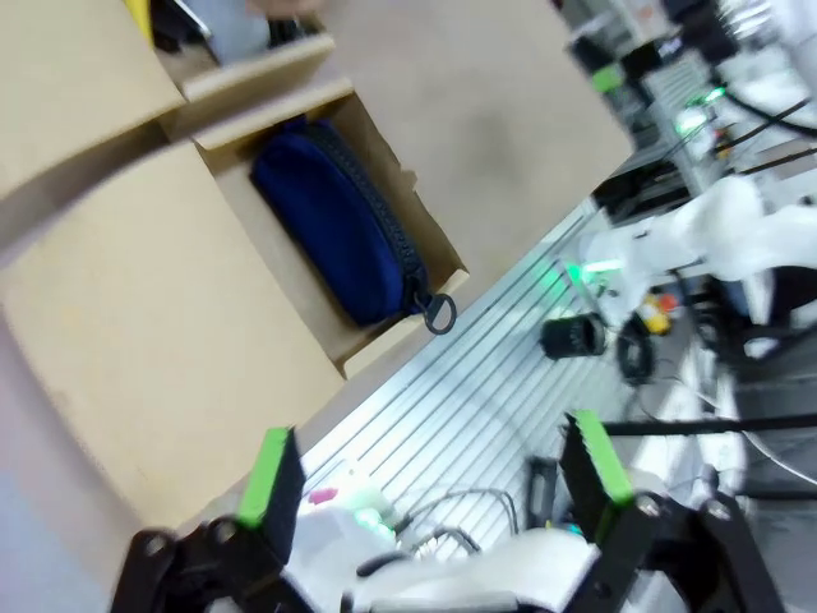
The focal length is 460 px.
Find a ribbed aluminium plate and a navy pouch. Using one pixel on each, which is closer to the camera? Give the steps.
Ribbed aluminium plate: at (480, 401), depth ≈ 76.3 cm
Navy pouch: at (308, 175), depth ≈ 42.1 cm
Depths: 42.1 < 76.3
Answer: navy pouch
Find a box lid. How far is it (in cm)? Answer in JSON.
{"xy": [155, 326], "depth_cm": 30.6}
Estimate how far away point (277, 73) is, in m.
0.41
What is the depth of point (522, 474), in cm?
79.3
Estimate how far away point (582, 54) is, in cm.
45.6
